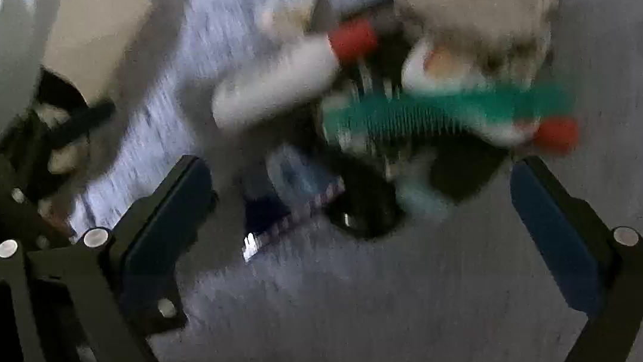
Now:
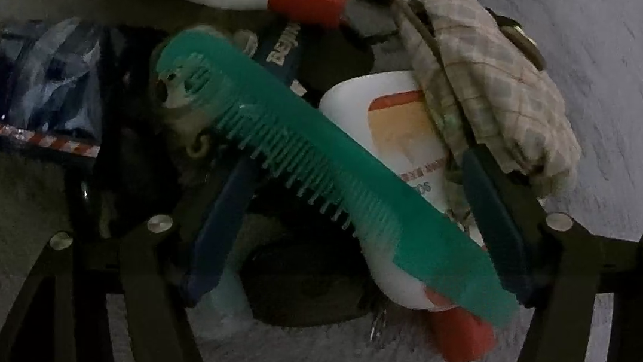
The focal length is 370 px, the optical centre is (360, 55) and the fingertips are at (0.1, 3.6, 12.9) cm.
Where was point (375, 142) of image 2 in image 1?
[440, 82]
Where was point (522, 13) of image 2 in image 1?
out of view
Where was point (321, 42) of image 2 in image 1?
[378, 59]
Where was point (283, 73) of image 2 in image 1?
[376, 88]
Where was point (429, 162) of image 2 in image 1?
[469, 69]
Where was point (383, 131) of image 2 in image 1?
[439, 74]
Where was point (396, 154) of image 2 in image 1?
[452, 80]
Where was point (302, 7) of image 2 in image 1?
[358, 53]
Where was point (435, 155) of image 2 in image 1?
[470, 63]
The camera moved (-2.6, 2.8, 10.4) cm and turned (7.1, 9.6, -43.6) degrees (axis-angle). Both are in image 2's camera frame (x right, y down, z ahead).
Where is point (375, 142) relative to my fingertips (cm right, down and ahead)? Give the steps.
Match in image 1: (440, 82)
Lens distortion: small
Without the rotation = (440, 82) rotated by (-7.1, -9.6, 43.6) degrees = (326, 150)
Shift in x = 326 - 375 = -49 px
Pixels from centre = 326 - 360 = -34 px
Depth = (focal length × move right - pixels from centre × move ahead) / shift = (370 × (-2.6) - (-34) × 10.4) / (-49) = (-962 - (-353.6)) / (-49) = -608.4 / (-49) = 12.4 cm
Right of the camera = (x - centre x) × depth / focal length = (375 - 360) × 12.4 / 370 = 0.5 cm
Down from the camera = (y - centre y) × depth / focal length = (142 - 55) × 12.4 / 370 = 2.9 cm
Offset = (right, down, depth) - fingertips = (0.5, 2.9, 12.4) - (0.1, 3.6, 12.9) = (0.4, -0.7, -0.5) cm
If I closed now, would that point be between the fingertips? yes
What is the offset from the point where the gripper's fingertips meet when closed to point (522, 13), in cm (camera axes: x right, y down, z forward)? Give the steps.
Match in image 1: out of view, so can't triangulate
Depth ≈ 23.3 cm
Right of the camera ≈ 11.0 cm
Down from the camera ≈ -2.9 cm
Offset = (right, down, depth) - fingertips = (11.0, -2.9, 23.3) - (0.1, 3.6, 12.9) = (10.9, -6.5, 10.4) cm
If I closed now, would that point be between the fingertips? no
